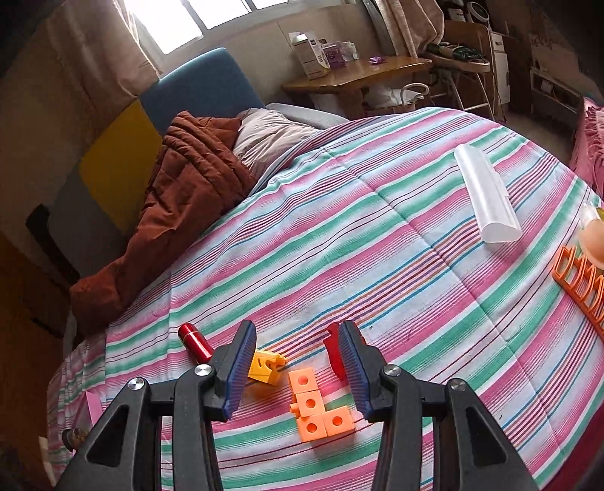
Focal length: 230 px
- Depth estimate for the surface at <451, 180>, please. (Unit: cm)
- approximately 24 cm
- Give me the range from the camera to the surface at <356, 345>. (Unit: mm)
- approximately 89 mm
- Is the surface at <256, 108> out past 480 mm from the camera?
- yes
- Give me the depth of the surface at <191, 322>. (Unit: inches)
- approximately 11 in
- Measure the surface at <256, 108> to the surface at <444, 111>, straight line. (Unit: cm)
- approximately 64 cm
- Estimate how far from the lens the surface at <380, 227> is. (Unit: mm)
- approximately 247 mm
